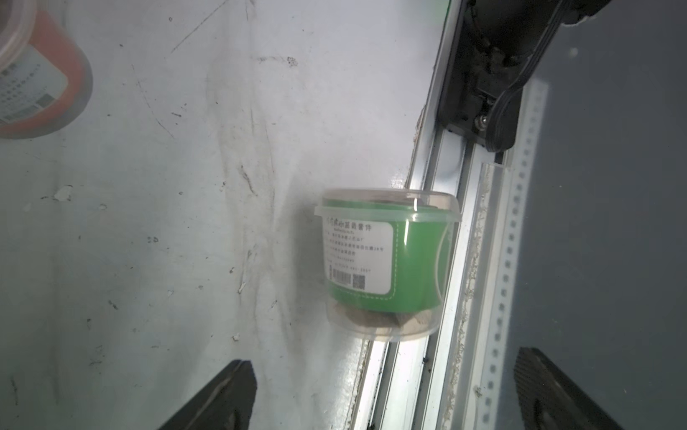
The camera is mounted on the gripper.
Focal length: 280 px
<question>Does the spot at x=514, y=189 fall at a range of less than 7 in from the camera?
1: No
2: Yes</question>
<answer>1</answer>
<question>the depth at the spot at x=541, y=354?
1: 1.2 in
2: 2.0 in
3: 5.6 in
4: 3.4 in</question>
<answer>4</answer>
<question>the depth at the spot at x=349, y=137?
1: 14.4 in
2: 7.0 in
3: 10.0 in
4: 4.9 in</question>
<answer>3</answer>
<question>Camera distance of the spot at x=607, y=207?
1: 10.0 in
2: 4.5 in</question>
<answer>1</answer>
<question>If you stretched a string from the spot at x=465, y=407 straight to the spot at x=349, y=137, how long would it be?
1: 15.6 in
2: 5.1 in
3: 8.9 in</question>
<answer>3</answer>
<question>How far does the spot at x=465, y=407 lie from the point of view of this shot?
1: 8.4 in
2: 12.6 in
3: 19.0 in</question>
<answer>1</answer>
<question>Could you estimate how far the spot at x=509, y=389 is from the camera?
1: 17.3 in
2: 8.5 in</question>
<answer>2</answer>
